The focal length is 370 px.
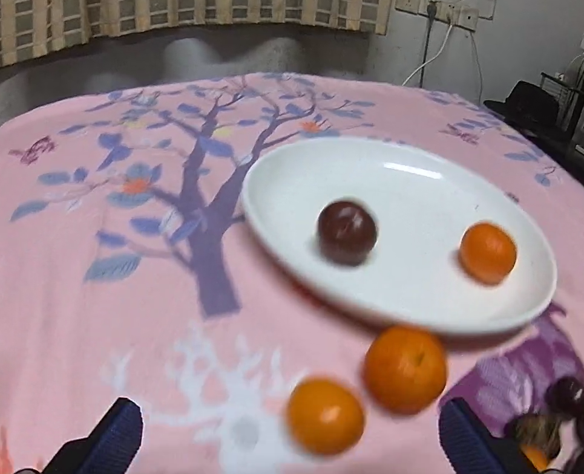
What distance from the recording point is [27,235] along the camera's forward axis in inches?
10.07

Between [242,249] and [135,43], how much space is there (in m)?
0.904

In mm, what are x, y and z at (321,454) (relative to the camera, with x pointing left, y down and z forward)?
(-13, 96, 145)

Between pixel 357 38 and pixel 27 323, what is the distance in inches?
45.09

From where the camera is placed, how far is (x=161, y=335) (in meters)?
0.199

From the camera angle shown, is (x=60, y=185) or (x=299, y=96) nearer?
(x=60, y=185)

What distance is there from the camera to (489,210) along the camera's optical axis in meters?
0.334

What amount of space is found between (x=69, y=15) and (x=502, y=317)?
929mm

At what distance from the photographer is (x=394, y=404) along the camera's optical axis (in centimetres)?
16.2

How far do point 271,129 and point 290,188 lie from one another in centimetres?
15.6

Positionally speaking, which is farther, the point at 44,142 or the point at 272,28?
the point at 272,28

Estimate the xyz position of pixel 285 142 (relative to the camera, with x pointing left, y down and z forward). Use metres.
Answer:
(0.007, -0.109, 0.418)

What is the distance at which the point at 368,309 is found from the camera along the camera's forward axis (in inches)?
7.26

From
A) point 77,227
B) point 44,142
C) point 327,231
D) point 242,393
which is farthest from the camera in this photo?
point 44,142

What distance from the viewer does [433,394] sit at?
160 millimetres

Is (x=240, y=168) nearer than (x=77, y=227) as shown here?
No

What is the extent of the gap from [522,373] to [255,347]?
0.558ft

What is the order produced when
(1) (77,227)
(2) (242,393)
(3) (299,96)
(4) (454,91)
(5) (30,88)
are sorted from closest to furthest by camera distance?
1. (2) (242,393)
2. (1) (77,227)
3. (3) (299,96)
4. (5) (30,88)
5. (4) (454,91)

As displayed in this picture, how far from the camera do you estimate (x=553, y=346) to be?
0.212m

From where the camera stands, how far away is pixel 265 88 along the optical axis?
1.855ft

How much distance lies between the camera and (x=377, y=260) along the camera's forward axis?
26.1 centimetres

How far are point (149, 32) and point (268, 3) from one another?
32.4 centimetres

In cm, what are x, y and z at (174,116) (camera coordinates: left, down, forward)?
(15.2, -16.3, 45.8)
